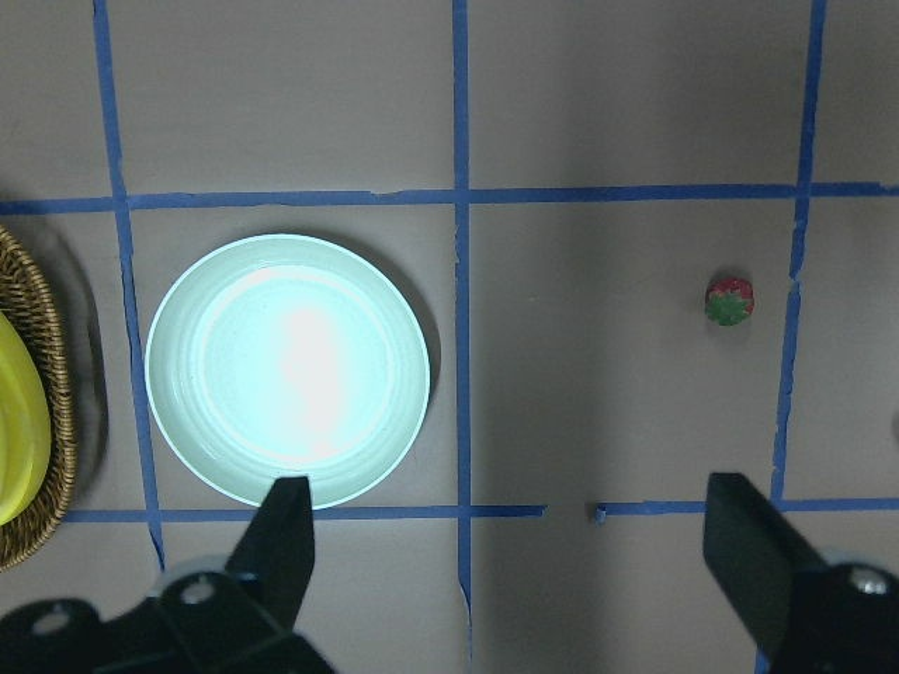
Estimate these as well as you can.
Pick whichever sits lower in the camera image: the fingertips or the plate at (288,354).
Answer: the fingertips
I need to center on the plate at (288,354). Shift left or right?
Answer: left
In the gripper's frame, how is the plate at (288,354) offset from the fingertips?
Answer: left: 14.2 cm, down: 4.0 cm, forward: 30.8 cm
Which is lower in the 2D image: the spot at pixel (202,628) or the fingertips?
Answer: the spot at pixel (202,628)
